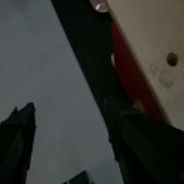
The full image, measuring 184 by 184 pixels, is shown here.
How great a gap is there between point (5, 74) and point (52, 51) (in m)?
0.07

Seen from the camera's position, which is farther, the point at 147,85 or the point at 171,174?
the point at 147,85

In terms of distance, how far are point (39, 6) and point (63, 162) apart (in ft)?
0.59

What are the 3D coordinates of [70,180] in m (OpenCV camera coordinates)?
(-0.023, 0.071, 0.250)

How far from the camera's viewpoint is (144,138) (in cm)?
9.7

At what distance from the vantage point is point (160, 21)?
19.4 cm

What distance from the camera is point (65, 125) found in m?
0.30

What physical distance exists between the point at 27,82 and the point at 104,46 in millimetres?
113

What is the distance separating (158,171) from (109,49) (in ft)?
0.78

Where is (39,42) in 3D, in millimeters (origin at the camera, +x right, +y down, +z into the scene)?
(-77, -54, 333)

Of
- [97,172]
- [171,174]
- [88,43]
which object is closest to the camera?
[171,174]

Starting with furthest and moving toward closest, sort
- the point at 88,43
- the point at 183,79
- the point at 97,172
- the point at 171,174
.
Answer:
the point at 88,43 → the point at 97,172 → the point at 183,79 → the point at 171,174

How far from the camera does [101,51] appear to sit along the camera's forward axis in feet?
1.04

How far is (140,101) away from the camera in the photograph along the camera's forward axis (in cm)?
23.0

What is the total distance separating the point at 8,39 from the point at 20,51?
0.03 m

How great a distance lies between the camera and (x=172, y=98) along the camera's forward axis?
0.18 metres

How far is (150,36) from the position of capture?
192mm

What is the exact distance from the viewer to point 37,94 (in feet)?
1.03

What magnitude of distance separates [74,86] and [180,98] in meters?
0.16

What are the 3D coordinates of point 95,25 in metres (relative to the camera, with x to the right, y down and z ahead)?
(0.005, -0.069, 0.328)

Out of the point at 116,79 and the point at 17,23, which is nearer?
the point at 116,79

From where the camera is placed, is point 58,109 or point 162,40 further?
point 58,109

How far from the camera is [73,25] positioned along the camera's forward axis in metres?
0.33
